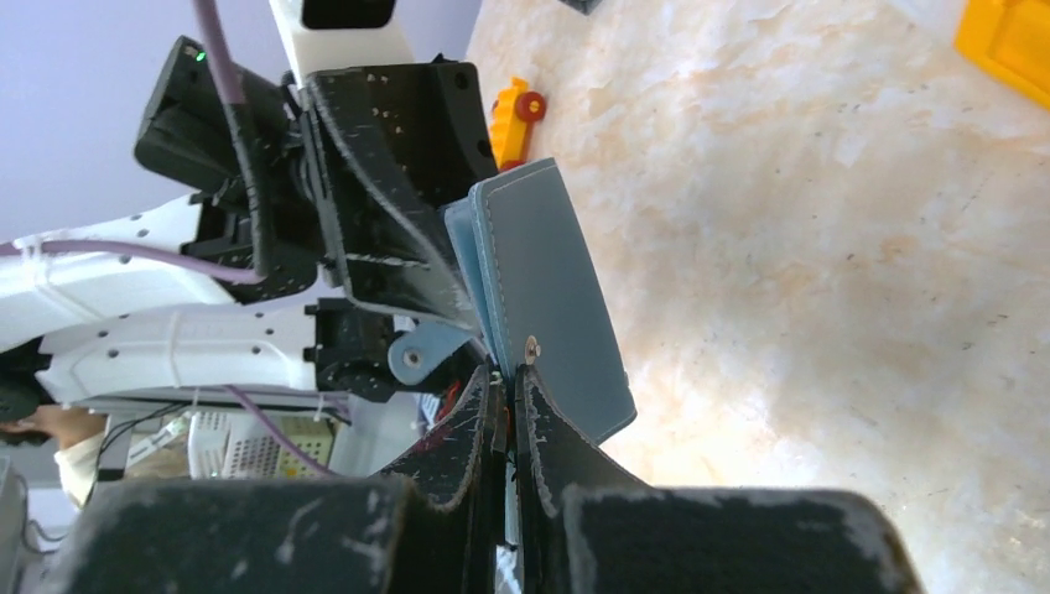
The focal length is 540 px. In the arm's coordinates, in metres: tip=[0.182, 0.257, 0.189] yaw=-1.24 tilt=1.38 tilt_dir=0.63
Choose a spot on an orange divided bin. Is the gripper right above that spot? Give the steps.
Orange divided bin: pixel (1004, 30)
Going straight down, the gripper lands at: (595, 386)
Offset right in the image ≈ 0.101 m
Offset up in the image ≈ 0.115 m
Image right, in the arm's axes = (cos(yaw), sin(yaw)) = (cos(-1.24), sin(-1.24)) = (0.325, -0.946)
Image up, in the arm's axes = (-sin(yaw), cos(yaw)) = (0.946, 0.325)
Move = offset right × image right + offset up × image up = 0.101 × (0.325, -0.946) + 0.115 × (0.946, 0.325) = (0.142, -0.058) m
Goal = tip + move = (0.182, 0.257) + (0.142, -0.058) = (0.324, 0.199) m
Length of the move = √(0.142² + (-0.058)²) = 0.153 m
Lined up (within 0.02 m)? 0.153 ≥ 0.02, so no
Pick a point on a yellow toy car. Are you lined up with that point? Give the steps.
Yellow toy car: pixel (519, 108)
Going straight down, the gripper lands at: (595, 386)
Offset right in the image ≈ -0.214 m
Offset up in the image ≈ 0.303 m
Image right, in the arm's axes = (cos(yaw), sin(yaw)) = (cos(-1.24), sin(-1.24)) = (0.325, -0.946)
Image up, in the arm's axes = (-sin(yaw), cos(yaw)) = (0.946, 0.325)
Move = offset right × image right + offset up × image up = -0.214 × (0.325, -0.946) + 0.303 × (0.946, 0.325) = (0.217, 0.301) m
Goal = tip + move = (0.182, 0.257) + (0.217, 0.301) = (0.399, 0.558) m
Length of the move = √(0.217² + 0.301²) = 0.371 m
Lined up (within 0.02 m)? 0.371 ≥ 0.02, so no
